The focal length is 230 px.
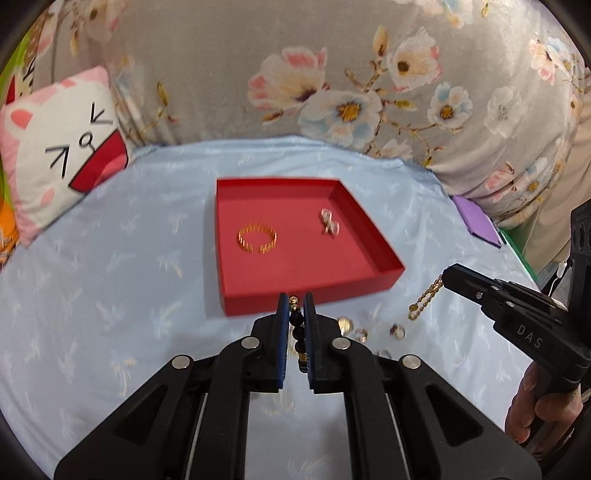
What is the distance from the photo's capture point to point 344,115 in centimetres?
52.3

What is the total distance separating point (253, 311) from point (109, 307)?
0.634 ft

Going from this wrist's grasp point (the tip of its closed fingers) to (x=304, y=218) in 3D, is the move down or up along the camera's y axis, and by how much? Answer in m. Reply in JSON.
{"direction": "up", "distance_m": 0.074}

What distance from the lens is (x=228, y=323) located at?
241 millimetres

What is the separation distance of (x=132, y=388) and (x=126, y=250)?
207 mm

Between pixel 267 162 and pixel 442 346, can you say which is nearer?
pixel 442 346

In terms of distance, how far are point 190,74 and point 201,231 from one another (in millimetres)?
381

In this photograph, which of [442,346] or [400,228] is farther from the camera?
[400,228]

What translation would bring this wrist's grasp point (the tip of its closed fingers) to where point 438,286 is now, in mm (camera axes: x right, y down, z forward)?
(126, 6, 40)

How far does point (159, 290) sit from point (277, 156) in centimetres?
39.8

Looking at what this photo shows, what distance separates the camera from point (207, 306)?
0.251 m

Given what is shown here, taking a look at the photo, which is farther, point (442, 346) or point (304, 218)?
point (304, 218)

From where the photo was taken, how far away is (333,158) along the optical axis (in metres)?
0.562

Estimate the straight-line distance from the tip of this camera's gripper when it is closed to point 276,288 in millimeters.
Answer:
167

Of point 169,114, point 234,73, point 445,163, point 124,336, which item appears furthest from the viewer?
point 445,163

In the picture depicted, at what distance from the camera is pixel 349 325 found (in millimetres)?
263

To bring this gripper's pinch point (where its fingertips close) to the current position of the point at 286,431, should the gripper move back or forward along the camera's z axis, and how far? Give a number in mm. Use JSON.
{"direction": "forward", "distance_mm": 32}

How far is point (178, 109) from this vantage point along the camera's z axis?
0.445 m

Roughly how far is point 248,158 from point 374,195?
30.7 cm

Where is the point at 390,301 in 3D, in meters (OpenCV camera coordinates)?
(0.139, 0.091, 0.305)

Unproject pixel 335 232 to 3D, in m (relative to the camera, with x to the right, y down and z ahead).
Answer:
(0.068, -0.013, 0.385)

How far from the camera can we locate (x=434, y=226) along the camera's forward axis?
492mm

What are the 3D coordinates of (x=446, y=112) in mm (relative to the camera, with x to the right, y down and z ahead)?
(440, -374, 480)

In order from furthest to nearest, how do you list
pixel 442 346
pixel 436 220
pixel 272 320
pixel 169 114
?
pixel 436 220 > pixel 169 114 > pixel 442 346 > pixel 272 320

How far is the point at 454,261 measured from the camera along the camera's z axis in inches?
15.80

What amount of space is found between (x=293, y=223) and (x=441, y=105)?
556 millimetres

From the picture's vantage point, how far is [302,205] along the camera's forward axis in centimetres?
43.6
